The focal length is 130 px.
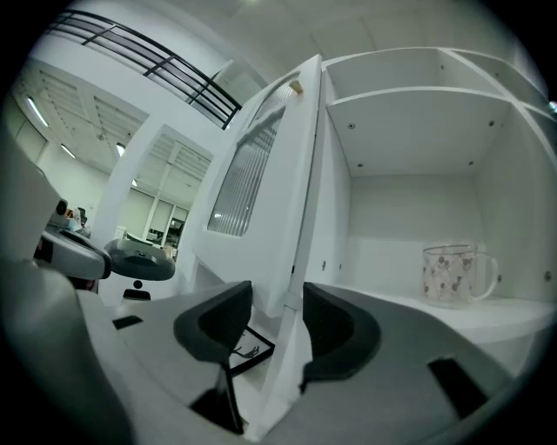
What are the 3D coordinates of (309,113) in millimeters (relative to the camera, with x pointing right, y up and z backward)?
(45, 158, -162)

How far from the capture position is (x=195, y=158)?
6.404 feet

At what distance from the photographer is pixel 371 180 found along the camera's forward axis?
0.33 m

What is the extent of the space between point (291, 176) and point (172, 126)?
1.95m

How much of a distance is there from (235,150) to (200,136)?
5.591ft

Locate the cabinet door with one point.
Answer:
[260,173]

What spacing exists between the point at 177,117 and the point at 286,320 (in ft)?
6.93

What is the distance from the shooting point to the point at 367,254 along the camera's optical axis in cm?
28.1

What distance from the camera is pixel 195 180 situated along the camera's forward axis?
2.74 meters

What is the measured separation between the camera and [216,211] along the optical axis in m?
0.28

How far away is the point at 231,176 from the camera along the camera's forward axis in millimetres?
287

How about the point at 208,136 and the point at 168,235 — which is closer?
the point at 208,136

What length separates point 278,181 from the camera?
5.76 inches

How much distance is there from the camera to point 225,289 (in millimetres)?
76

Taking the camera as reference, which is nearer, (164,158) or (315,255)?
(315,255)

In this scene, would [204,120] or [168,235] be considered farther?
[168,235]

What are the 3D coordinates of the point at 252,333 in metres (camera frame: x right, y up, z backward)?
(-0.085, -0.370, -0.343)

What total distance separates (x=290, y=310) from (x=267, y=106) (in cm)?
48.7
